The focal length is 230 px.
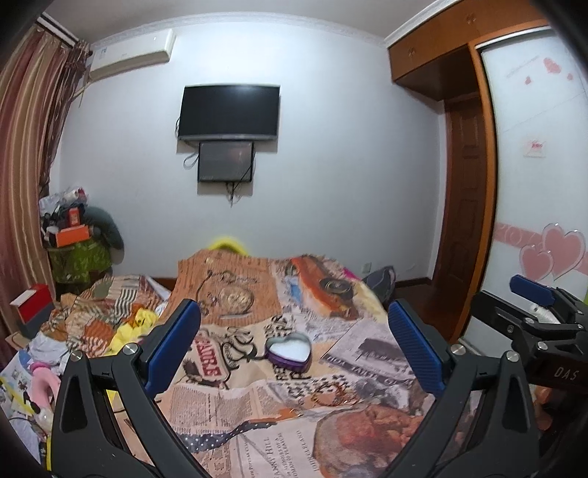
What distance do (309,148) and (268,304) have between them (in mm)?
1272

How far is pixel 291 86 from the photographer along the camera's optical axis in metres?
1.48

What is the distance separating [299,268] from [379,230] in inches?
44.99

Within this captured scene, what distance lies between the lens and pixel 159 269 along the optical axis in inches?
61.48

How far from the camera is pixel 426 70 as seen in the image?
4.027 feet

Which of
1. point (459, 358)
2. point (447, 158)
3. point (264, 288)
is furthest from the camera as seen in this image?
point (447, 158)

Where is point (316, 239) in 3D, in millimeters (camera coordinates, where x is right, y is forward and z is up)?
(172, 1794, -18)

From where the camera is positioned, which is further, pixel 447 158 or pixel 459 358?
pixel 447 158

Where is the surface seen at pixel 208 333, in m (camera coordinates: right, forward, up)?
(-0.247, 0.576, -0.277)

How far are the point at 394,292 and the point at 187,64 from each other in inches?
108.65

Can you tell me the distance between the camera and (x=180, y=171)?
4.766 ft

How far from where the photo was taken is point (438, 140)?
1857mm

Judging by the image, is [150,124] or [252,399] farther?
[150,124]

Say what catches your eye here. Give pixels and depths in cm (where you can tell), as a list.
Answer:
- beaded bracelet (328, 392)
- purple heart-shaped box (289, 352): 42.7 cm
- cluttered stand (76, 253)
- bed cover (235, 411): 28.2 cm
- wardrobe (536, 183)
- TV (228, 110): 136.4 cm

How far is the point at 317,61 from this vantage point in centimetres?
146.1

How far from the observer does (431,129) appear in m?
1.81

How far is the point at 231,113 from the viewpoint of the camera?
1.38 meters

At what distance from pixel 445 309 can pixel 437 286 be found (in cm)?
37.3
